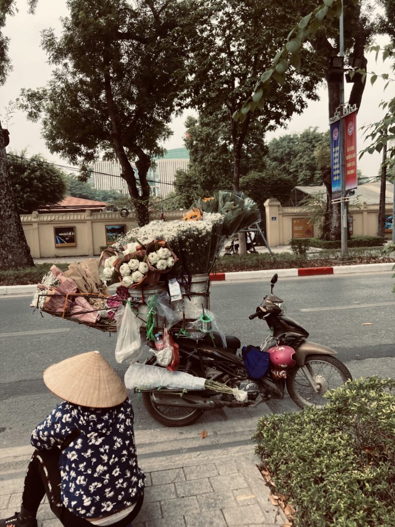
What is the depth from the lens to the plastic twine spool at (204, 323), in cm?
332.0
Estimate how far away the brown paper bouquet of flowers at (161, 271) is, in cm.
305.3
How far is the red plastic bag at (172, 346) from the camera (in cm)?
319.9
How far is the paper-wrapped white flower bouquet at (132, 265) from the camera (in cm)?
303.1
